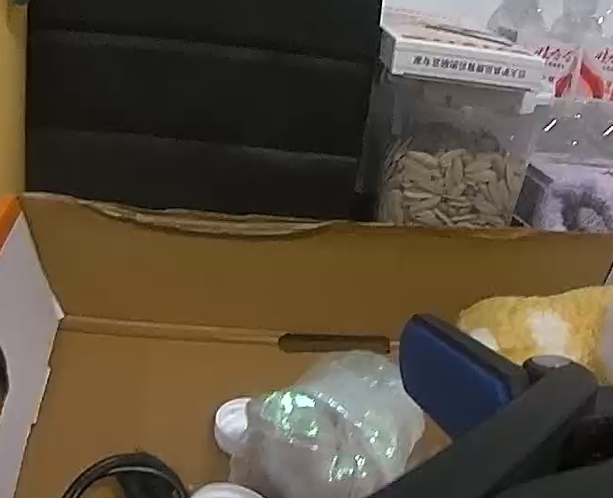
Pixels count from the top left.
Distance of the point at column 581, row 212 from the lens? About 41.9 cm.
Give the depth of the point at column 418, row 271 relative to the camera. 34.8 cm or so.
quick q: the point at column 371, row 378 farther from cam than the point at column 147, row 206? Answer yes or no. No
